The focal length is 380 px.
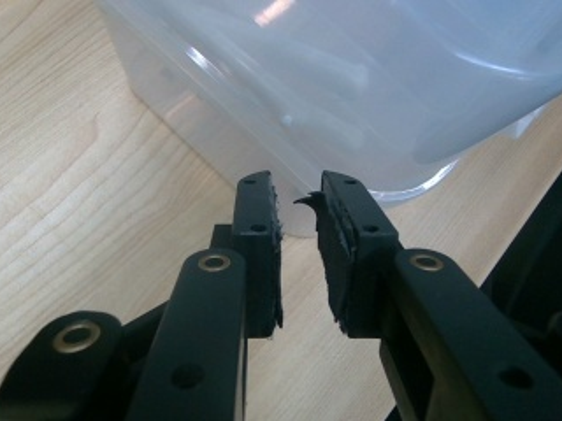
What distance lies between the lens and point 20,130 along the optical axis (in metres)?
0.229

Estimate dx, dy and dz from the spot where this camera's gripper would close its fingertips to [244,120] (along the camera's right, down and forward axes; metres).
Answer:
(-0.016, -0.032, 0.045)

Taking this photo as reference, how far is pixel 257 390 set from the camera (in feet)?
0.720

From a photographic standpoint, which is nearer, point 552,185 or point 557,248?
point 557,248

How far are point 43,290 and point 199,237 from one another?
93mm

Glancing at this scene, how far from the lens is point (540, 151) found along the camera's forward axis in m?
0.289

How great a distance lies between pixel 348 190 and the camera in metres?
0.105

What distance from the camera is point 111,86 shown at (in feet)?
0.805

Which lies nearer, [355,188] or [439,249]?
[355,188]

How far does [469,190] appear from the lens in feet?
0.895

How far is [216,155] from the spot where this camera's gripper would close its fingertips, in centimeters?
12.8

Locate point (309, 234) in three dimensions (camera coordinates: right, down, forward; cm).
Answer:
(1.8, 1.5, 23.9)

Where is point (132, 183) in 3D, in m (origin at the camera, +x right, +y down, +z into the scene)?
(-0.092, -0.017, 0.233)

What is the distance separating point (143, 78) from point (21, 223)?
111mm

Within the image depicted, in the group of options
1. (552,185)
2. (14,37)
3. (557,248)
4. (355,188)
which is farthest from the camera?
(552,185)

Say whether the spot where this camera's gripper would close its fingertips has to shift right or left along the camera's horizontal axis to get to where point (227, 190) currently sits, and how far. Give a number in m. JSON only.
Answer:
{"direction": "left", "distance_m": 0.036}

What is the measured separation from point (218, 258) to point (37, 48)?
0.249 m

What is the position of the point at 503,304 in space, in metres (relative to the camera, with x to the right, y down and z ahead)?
(0.159, 0.067, 0.276)

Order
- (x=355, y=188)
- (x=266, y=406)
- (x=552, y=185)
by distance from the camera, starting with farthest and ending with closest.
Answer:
(x=552, y=185) → (x=266, y=406) → (x=355, y=188)

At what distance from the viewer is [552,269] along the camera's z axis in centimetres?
26.4

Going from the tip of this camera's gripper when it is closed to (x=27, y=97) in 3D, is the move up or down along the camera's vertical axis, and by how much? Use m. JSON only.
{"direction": "up", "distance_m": 0.067}

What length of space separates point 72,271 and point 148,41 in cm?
14.0

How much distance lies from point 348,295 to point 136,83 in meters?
0.202

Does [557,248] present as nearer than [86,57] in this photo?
No

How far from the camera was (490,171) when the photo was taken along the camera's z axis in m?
0.279

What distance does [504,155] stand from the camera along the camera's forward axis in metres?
0.284
